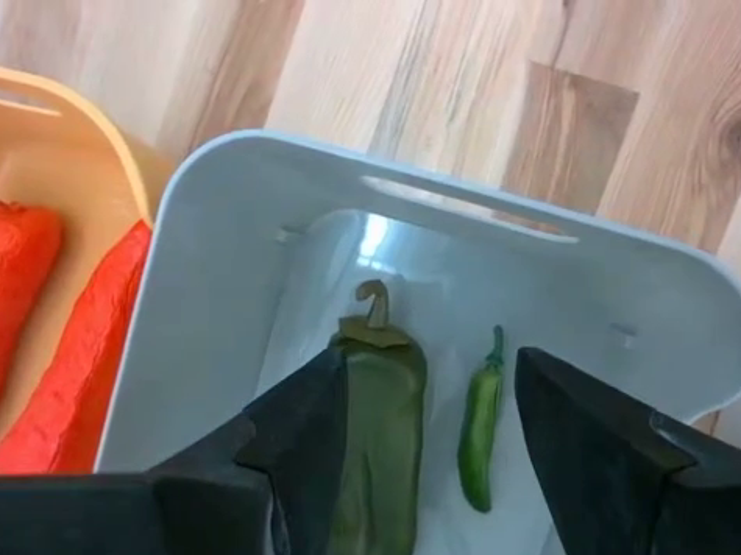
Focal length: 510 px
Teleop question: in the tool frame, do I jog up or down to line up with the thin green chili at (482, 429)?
It's down.
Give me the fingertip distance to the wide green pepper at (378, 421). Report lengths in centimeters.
6.4 centimeters from the fingertips.
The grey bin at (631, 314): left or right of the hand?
I'm going with right.
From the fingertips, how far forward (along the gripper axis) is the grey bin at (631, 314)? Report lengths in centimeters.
The grey bin at (631, 314) is 4.9 centimeters ahead.
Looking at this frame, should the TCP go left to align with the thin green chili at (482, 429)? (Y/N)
N
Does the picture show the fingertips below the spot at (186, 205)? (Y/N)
Y.
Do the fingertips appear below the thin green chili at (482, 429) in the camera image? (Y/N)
N.
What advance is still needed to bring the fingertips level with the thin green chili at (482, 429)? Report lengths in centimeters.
Approximately 5.7 centimeters.
